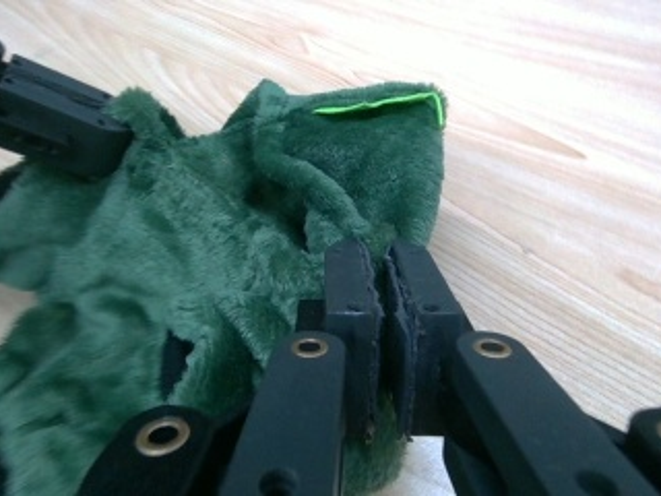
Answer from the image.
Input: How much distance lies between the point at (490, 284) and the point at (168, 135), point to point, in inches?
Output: Approximately 5.3 in
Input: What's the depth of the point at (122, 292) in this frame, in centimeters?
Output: Approximately 15.3 cm
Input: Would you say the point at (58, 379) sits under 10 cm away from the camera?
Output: No
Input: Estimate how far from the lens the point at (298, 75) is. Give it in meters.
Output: Approximately 0.266 m
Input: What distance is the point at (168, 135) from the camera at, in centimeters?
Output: Approximately 16.6 cm
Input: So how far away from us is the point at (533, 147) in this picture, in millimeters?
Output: Approximately 214 mm
